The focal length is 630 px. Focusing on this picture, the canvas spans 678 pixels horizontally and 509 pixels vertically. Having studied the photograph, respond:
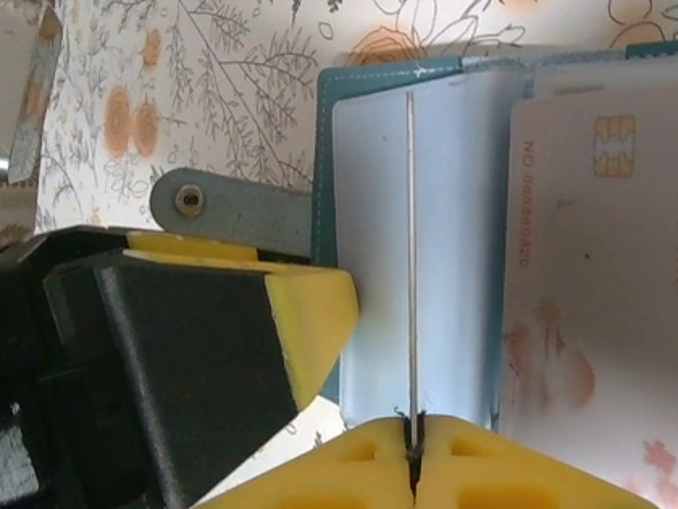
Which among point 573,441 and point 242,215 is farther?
point 242,215

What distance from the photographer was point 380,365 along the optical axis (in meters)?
0.178

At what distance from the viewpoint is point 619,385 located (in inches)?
4.47

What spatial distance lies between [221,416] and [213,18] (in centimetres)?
17.8

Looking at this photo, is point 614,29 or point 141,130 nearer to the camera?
point 614,29

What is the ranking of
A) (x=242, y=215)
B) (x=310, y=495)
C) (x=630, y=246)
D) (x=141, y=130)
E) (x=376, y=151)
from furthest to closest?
(x=141, y=130) > (x=242, y=215) > (x=376, y=151) > (x=630, y=246) > (x=310, y=495)

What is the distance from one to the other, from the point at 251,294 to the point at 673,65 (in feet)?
0.332

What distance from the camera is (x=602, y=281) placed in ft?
0.381

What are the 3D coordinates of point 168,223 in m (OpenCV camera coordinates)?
(-0.054, -0.010, 0.207)

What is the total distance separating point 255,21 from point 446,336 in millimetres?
151

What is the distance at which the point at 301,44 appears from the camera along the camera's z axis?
216 mm

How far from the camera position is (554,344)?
0.412 feet

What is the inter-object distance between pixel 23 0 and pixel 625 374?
0.151m

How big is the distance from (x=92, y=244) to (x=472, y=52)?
12.0cm

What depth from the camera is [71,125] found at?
418 mm

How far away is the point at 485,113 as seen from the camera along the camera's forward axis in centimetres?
14.2

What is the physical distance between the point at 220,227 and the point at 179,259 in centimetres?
5.4

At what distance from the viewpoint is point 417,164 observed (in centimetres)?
16.0

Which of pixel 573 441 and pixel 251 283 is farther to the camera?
pixel 251 283

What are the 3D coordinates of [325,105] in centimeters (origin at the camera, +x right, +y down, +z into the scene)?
(-0.4, -4.7, 19.7)

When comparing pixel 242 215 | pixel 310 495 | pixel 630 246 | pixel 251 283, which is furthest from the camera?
pixel 242 215

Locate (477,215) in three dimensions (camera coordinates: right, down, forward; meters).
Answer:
(0.032, -0.009, 0.143)

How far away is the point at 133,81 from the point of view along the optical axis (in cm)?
33.6
